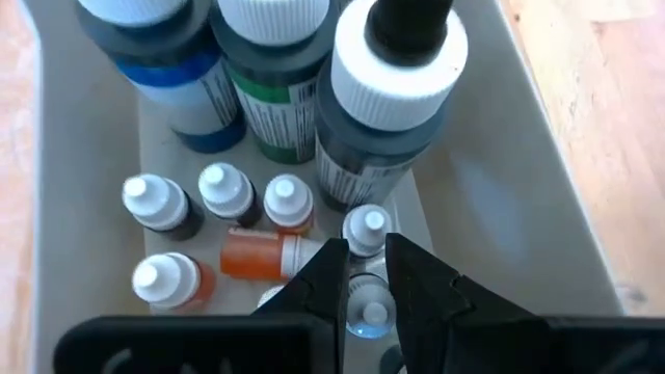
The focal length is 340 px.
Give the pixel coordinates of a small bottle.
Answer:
(371, 313)

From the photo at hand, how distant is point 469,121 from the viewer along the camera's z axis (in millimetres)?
115

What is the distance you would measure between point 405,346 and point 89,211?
0.110 m

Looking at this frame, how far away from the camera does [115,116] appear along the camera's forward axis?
0.469ft

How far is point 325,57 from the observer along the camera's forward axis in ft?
0.291

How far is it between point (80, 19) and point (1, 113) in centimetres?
11.8

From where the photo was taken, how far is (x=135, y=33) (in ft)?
0.285

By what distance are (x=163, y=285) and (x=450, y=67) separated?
0.327 ft

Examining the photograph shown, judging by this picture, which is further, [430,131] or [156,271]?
[156,271]

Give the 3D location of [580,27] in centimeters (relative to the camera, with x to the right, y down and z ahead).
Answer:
(14.8, -9.7, 20.0)

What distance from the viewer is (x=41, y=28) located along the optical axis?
0.108 metres

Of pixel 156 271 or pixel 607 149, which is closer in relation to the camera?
pixel 156 271

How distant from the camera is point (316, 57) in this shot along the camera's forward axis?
87mm

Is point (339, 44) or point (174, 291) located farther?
point (174, 291)

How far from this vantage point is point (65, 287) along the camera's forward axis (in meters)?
0.096

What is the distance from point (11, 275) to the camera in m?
0.140

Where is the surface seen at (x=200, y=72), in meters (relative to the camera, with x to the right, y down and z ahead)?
(-0.041, -0.035, 0.101)

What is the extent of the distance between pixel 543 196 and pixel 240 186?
9.5cm
